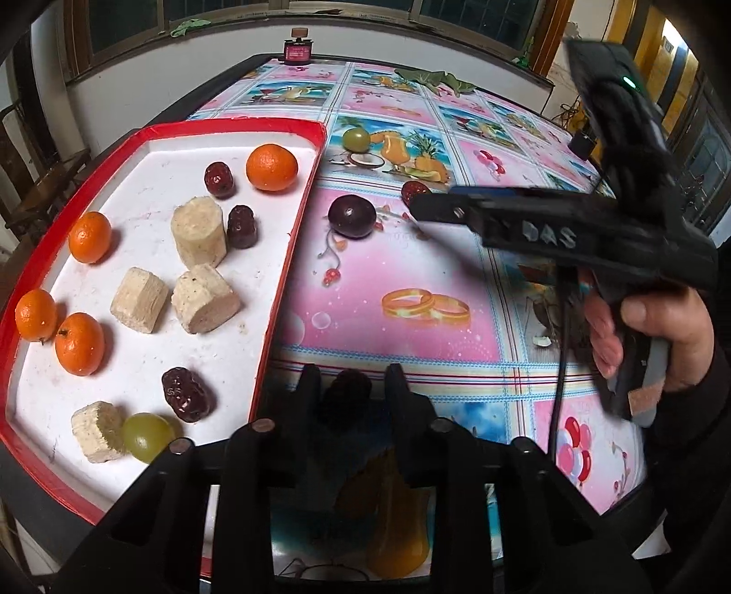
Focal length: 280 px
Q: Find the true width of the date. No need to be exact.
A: Around 2 cm
